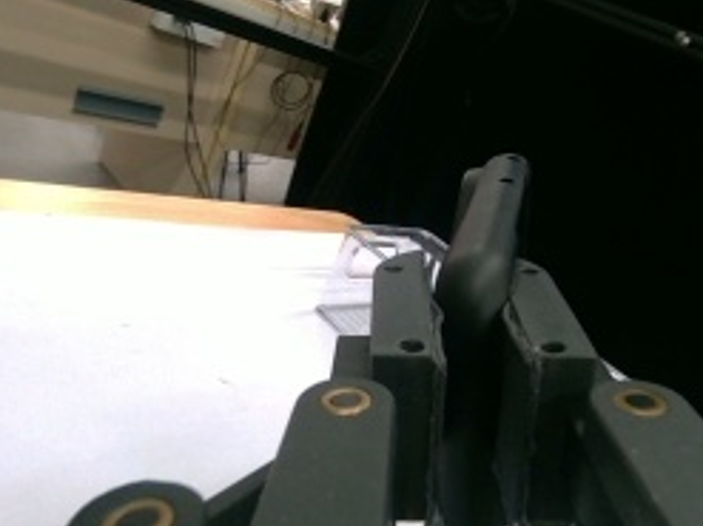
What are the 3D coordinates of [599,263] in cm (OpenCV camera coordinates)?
(52.7, 0.0, 127.6)

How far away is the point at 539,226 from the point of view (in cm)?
138.8

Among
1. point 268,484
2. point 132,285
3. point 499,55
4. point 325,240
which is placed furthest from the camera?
point 499,55

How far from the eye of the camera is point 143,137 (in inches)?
64.27

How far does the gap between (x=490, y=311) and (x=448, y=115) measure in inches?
61.18

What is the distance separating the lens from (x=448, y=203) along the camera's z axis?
5.185ft

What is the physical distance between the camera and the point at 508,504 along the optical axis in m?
0.086

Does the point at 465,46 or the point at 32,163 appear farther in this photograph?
the point at 32,163

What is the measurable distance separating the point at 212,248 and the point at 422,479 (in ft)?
1.449

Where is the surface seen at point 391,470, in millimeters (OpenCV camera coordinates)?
(4, 21, 61)

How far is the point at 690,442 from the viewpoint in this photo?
0.062 meters

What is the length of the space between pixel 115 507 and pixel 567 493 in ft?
0.184

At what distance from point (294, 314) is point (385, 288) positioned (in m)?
0.366

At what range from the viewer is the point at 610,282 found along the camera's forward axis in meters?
1.254

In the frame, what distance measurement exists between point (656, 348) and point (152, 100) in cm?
129.7

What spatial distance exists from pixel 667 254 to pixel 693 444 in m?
1.257

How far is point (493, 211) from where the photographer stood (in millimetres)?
115

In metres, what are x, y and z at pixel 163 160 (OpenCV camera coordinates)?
(-0.498, -0.274, 1.694)

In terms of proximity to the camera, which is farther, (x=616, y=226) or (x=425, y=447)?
(x=616, y=226)

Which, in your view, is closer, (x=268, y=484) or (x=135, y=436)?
(x=268, y=484)

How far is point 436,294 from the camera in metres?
0.098

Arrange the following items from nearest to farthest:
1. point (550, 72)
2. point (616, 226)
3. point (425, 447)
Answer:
point (425, 447) < point (616, 226) < point (550, 72)

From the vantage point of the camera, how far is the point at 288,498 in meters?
0.056
